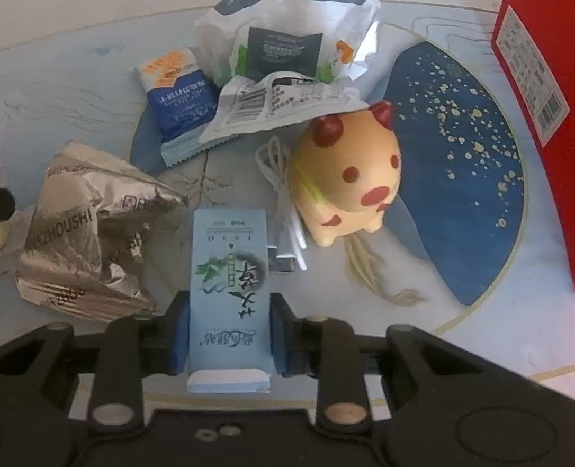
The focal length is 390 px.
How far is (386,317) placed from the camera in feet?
0.604

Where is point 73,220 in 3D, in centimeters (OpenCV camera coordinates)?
(-9.6, -0.5, 16.0)

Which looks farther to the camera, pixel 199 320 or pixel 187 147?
pixel 187 147

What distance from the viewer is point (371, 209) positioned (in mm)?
172

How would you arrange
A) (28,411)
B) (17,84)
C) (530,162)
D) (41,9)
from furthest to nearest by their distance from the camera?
(41,9), (17,84), (530,162), (28,411)

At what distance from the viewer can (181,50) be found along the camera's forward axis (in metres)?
0.245

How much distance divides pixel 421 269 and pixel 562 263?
0.308ft

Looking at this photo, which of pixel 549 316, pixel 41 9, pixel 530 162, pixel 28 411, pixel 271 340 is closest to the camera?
pixel 28 411

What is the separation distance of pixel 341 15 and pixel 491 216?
0.139 metres

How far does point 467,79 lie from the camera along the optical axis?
24.8 cm

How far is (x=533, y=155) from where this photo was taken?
22.1 centimetres

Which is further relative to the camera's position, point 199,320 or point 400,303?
point 400,303

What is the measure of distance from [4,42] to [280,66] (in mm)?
316

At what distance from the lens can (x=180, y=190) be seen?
21.5 cm

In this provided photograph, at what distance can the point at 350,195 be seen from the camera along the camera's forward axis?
5.76 inches

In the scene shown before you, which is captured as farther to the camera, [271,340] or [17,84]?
[17,84]

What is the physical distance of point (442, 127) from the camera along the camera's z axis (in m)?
0.229

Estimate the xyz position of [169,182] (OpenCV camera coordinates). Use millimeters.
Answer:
(-67, -29, 218)

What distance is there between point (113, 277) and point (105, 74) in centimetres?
18.0

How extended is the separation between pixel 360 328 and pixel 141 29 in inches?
11.09

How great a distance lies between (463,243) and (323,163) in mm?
103

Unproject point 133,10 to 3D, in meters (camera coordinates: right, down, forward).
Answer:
(-0.134, -0.200, 0.294)

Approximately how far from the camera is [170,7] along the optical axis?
29.2 centimetres
